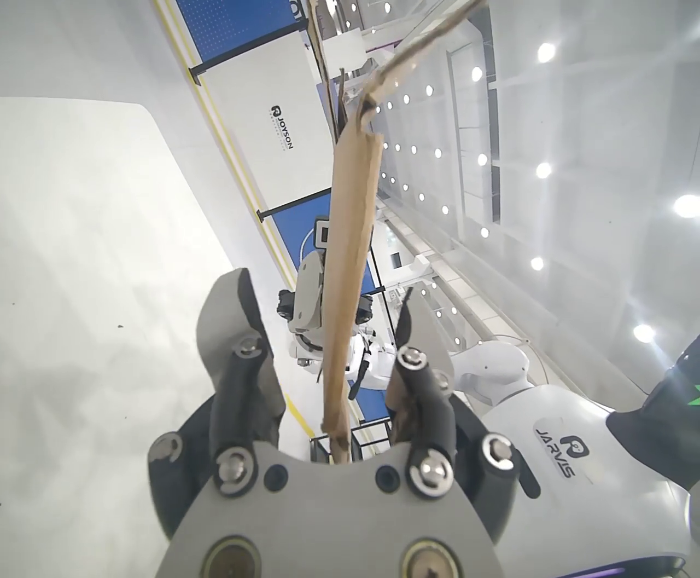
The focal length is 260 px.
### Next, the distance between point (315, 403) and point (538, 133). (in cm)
464.3

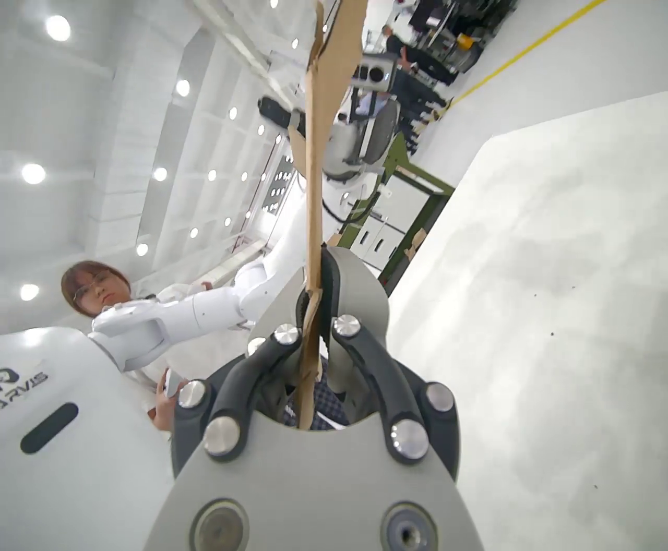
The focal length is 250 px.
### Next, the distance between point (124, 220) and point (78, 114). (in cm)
156.0

